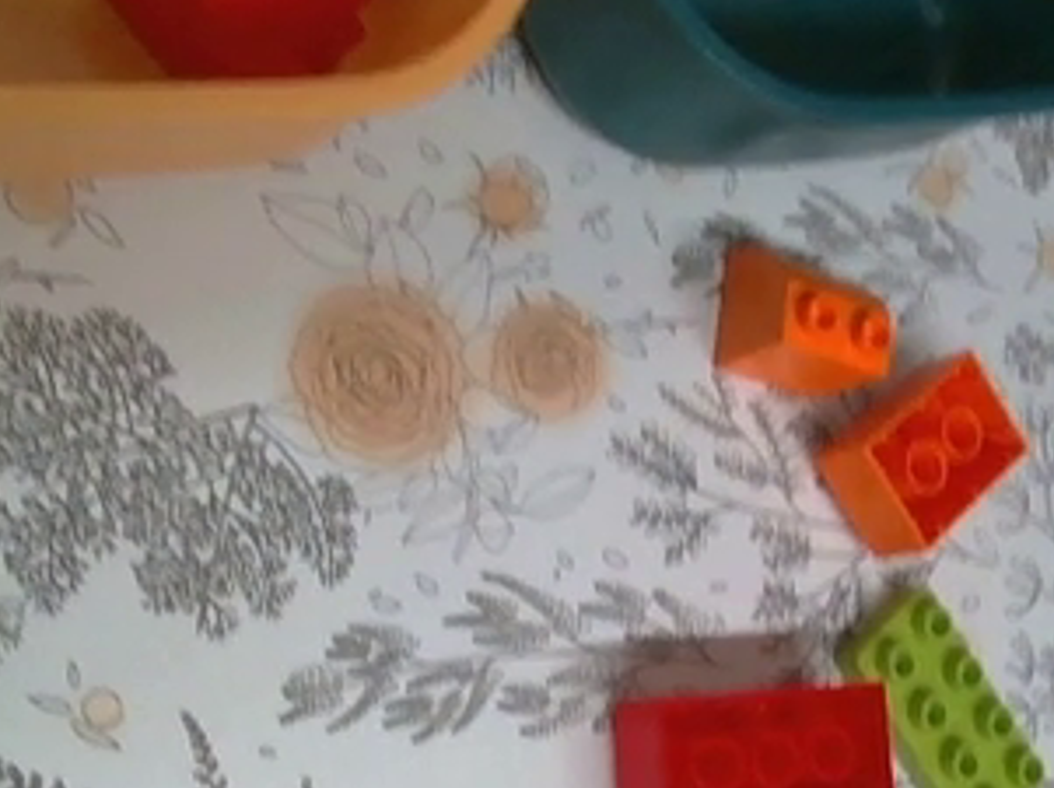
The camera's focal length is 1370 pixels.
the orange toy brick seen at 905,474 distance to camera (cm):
33.5
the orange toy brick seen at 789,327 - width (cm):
2.9
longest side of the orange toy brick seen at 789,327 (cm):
4.1
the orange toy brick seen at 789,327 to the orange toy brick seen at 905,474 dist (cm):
5.0
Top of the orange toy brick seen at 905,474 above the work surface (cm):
2.4
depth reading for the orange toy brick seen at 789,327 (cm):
31.5
